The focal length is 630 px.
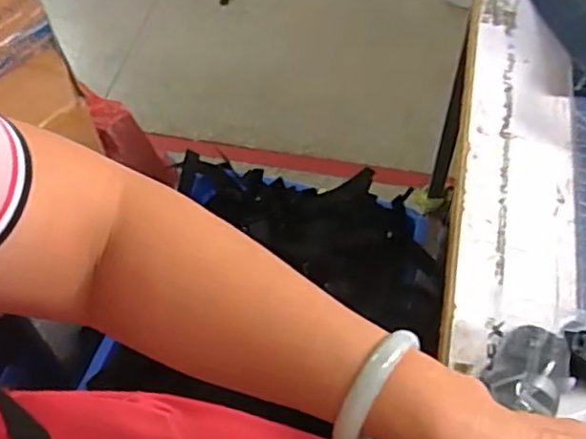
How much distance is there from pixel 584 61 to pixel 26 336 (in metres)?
0.79

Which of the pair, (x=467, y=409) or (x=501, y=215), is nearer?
(x=467, y=409)

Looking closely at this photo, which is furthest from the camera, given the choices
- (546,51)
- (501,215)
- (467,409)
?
(546,51)

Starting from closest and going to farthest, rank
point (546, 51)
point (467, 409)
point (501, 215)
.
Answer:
point (467, 409)
point (501, 215)
point (546, 51)

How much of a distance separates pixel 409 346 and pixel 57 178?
0.608 ft

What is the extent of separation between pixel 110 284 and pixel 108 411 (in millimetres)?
155

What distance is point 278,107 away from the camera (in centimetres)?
162.6

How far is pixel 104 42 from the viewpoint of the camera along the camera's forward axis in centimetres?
183.9

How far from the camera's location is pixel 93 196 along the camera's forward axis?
306 millimetres

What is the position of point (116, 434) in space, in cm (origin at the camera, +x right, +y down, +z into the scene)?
(-11.7, 14.4, 41.0)

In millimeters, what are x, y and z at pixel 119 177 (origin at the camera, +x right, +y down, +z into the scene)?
(-86, -20, 323)

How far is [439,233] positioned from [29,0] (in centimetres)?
64.8

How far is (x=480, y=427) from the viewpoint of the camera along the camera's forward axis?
0.28 m

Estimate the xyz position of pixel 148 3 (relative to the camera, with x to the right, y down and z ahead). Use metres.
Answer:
(-0.409, -0.609, 1.929)

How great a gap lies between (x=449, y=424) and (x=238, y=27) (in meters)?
1.71

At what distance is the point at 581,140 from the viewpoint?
1.749 ft

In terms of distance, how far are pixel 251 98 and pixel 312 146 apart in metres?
0.21

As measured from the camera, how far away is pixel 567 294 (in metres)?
0.44

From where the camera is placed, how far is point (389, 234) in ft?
3.41

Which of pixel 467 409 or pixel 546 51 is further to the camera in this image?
pixel 546 51

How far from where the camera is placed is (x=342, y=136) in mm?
1564

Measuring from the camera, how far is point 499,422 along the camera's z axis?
11.44 inches
